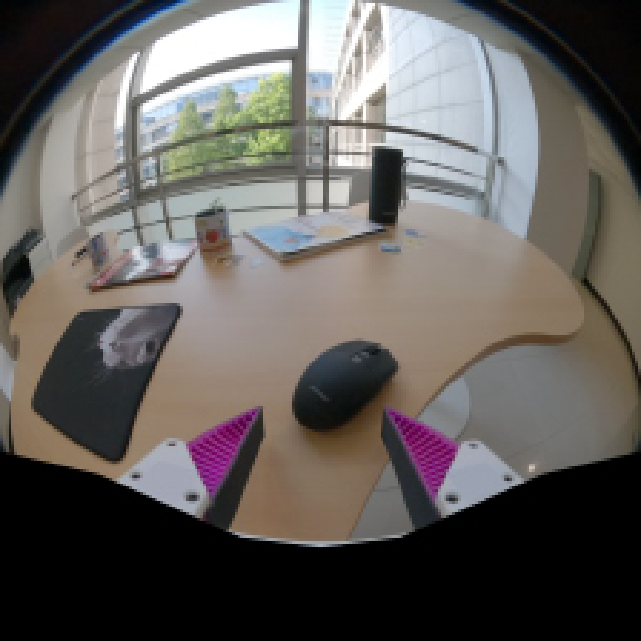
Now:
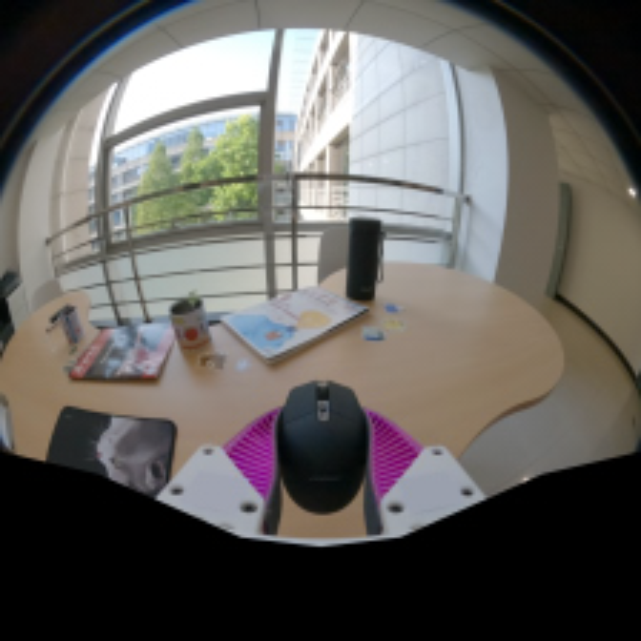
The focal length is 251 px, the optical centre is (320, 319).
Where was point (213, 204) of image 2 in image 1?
[245, 149]
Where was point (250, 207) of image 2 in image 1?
[283, 152]
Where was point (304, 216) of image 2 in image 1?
[337, 161]
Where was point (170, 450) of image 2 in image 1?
[170, 327]
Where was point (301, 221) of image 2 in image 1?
[334, 166]
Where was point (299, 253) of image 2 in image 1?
[330, 194]
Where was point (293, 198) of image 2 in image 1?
[326, 144]
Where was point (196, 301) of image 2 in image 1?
[219, 209]
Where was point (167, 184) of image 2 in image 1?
[198, 134]
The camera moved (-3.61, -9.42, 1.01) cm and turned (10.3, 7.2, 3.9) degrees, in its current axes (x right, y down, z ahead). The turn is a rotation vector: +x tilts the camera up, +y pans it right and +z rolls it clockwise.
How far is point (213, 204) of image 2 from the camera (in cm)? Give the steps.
Same point in image 1: (245, 149)
Lens distortion: too large to triangulate
Estimated depth ≈ 150.1 cm
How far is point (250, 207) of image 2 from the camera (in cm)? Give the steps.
Same point in image 1: (283, 152)
Lens distortion: too large to triangulate
Estimated depth ≈ 155.7 cm
